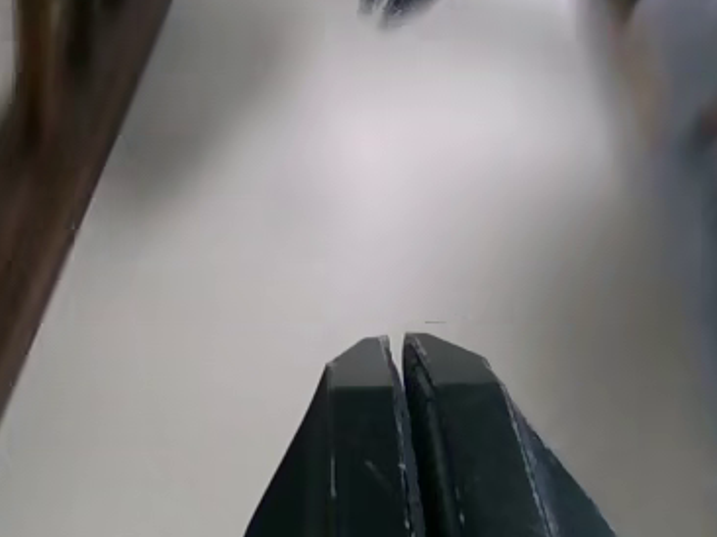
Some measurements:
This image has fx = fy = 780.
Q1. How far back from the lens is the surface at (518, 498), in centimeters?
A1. 6.5 cm

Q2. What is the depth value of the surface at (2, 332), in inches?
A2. 6.6 in

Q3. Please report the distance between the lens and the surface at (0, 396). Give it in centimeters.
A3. 16.1 cm

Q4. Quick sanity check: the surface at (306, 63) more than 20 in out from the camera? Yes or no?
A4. no

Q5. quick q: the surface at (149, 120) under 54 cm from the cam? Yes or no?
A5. yes

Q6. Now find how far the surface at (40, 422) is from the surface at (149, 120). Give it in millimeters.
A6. 115 mm

